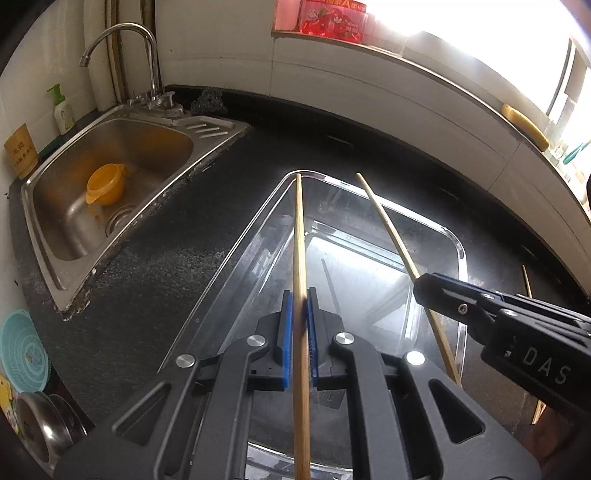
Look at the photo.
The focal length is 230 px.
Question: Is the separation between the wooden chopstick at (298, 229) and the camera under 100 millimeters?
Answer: no

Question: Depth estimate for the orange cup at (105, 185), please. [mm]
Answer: It's roughly 394 millimeters from the lens.

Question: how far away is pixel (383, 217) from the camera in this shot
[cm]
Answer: 16.7 centimeters.

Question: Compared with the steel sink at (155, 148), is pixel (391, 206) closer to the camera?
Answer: yes

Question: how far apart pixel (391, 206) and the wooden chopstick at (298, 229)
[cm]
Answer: roughly 12.0 centimeters

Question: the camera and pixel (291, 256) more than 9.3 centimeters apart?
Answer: yes

